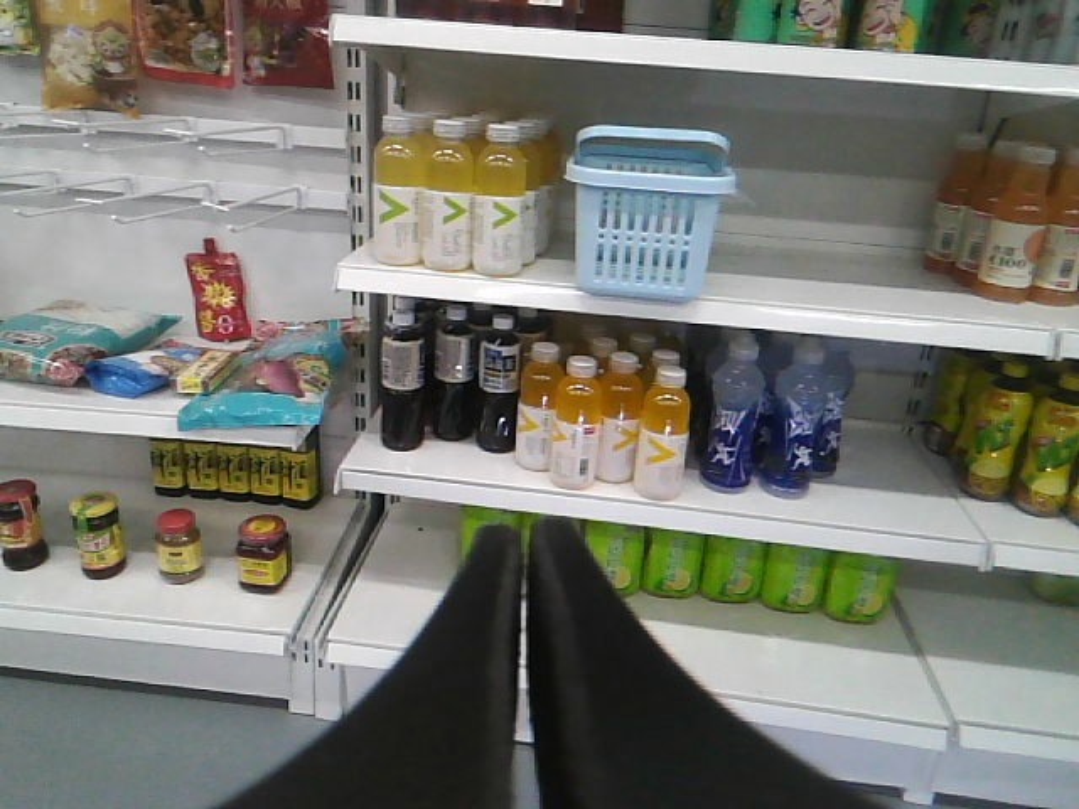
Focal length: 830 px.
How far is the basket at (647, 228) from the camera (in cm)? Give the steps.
True size ≈ 19.5 cm
Edge pixels: (644, 297), (653, 129)
Size in the image = √((653 − 644)² + (297 − 129)²) = 168 px
Distance from the camera = focal length × true size / size in the image = 830 × 19.5 / 168 = 96.3 cm
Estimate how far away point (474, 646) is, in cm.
8.3
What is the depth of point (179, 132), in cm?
133.4
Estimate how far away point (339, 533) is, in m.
1.472
